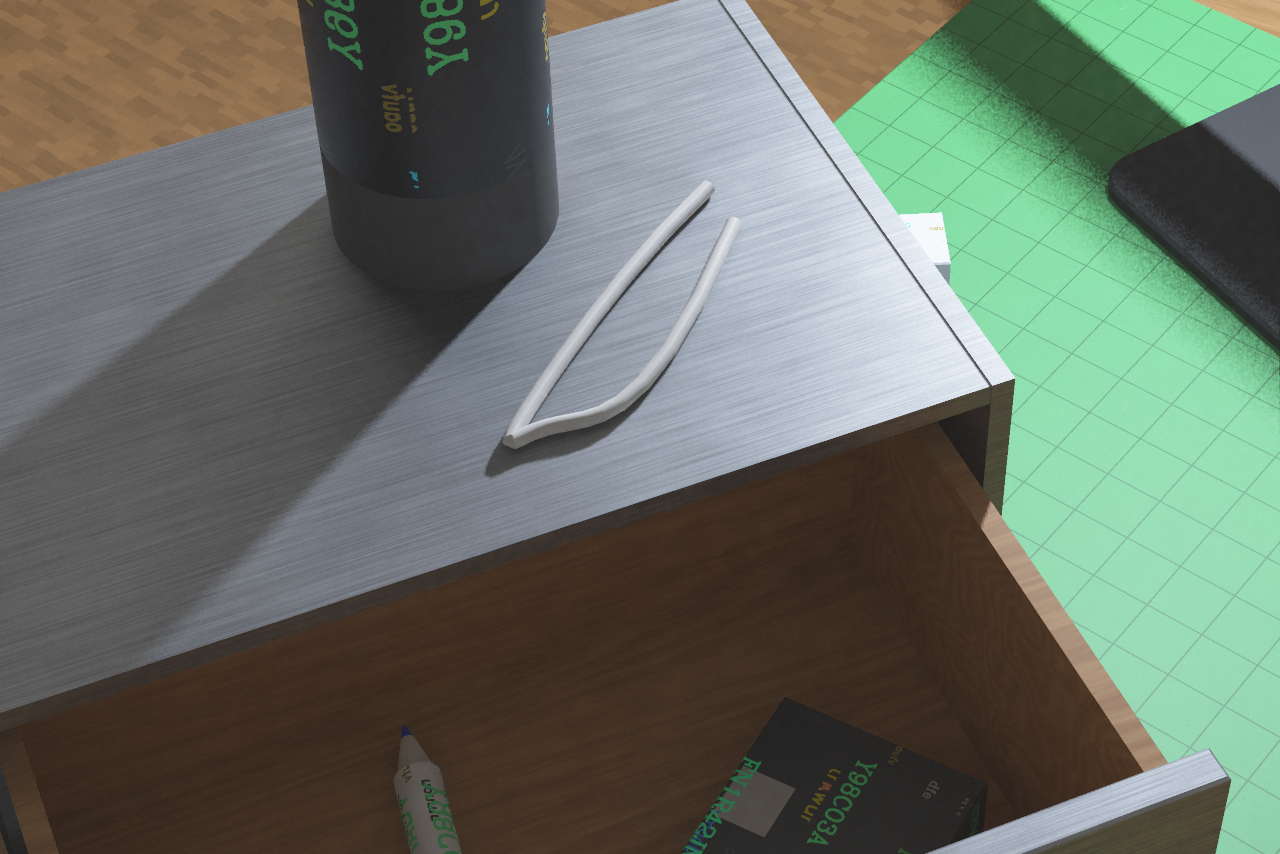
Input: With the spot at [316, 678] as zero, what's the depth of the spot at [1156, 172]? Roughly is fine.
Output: Roughly 62 cm farther from the camera.
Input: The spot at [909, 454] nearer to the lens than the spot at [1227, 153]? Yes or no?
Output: yes
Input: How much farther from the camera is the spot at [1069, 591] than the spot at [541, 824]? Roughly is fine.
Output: Around 44 cm, I think.
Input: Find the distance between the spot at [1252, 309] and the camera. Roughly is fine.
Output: Around 147 cm.
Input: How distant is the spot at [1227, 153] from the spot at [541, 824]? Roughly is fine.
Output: Looks like 79 cm.
